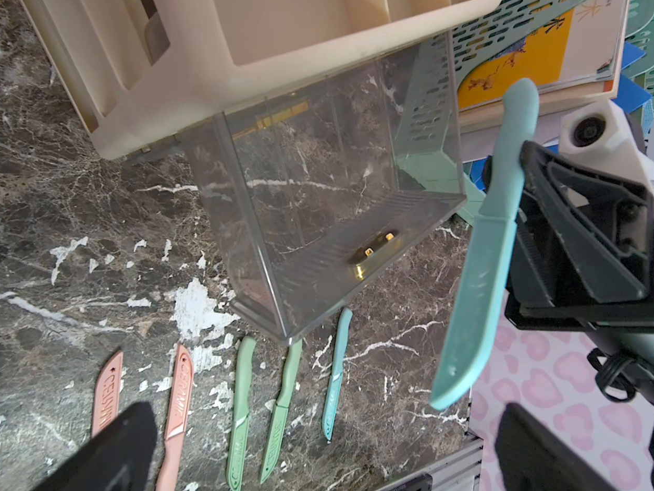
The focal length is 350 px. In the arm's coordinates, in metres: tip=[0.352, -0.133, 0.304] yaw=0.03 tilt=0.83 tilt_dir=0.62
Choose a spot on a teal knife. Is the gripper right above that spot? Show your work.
Teal knife: at (483, 259)
Going straight down, the gripper lands at: (106, 273)
Offset right in the image ≈ 0.089 m
Offset up in the image ≈ 0.033 m
Image right, in the arm's axes = (cos(yaw), sin(yaw)) = (cos(0.03), sin(0.03)) = (1.000, 0.030)
Image up, in the arm's axes = (-sin(yaw), cos(yaw)) = (-0.030, 1.000)
Move = offset right * image right + offset up * image up = 0.089 * (1.000, 0.030) + 0.033 * (-0.030, 1.000) = (0.088, 0.036) m
New position = tip + move = (0.352, -0.133) + (0.088, 0.036) = (0.440, -0.097) m
Length of the move = sqrt(0.088^2 + 0.036^2) = 0.095 m
Lined up (within 0.02 m)? 0.095 >= 0.02, so no
